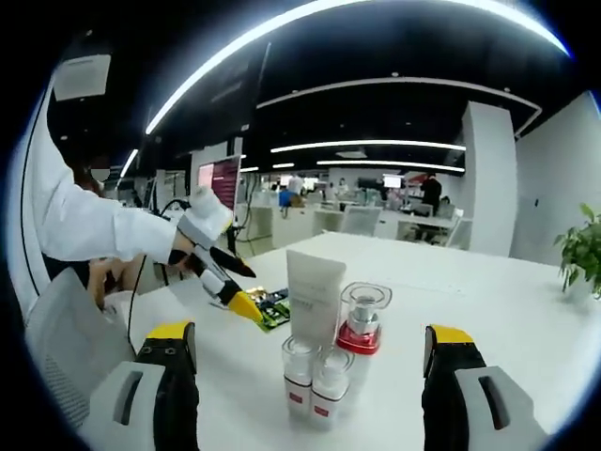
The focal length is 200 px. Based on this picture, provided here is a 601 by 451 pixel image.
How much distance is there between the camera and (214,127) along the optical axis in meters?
0.563

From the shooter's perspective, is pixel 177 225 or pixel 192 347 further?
pixel 177 225

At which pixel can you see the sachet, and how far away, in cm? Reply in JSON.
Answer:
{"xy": [274, 303], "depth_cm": 42.0}

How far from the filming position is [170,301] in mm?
369

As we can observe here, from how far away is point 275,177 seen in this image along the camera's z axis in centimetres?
519.0

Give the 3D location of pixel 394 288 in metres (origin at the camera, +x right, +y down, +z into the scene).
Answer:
(0.225, 0.149, 0.498)

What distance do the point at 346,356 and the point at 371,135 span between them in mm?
4957

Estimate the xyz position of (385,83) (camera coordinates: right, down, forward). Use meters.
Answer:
(1.086, -2.266, 2.173)

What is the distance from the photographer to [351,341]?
0.142 metres

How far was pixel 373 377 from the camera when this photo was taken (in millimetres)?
219

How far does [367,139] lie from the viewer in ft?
14.010

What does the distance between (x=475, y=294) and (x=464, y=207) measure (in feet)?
9.957

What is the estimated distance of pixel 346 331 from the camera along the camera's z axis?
0.489ft

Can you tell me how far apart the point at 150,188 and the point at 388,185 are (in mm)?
4945

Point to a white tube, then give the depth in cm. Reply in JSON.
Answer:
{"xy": [315, 288], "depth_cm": 16.5}

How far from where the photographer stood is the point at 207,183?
0.751 m

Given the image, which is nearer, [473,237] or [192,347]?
[192,347]

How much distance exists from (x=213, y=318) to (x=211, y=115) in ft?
2.241

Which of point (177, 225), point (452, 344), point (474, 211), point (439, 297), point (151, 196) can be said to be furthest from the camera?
point (474, 211)

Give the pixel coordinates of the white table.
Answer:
(488,329)
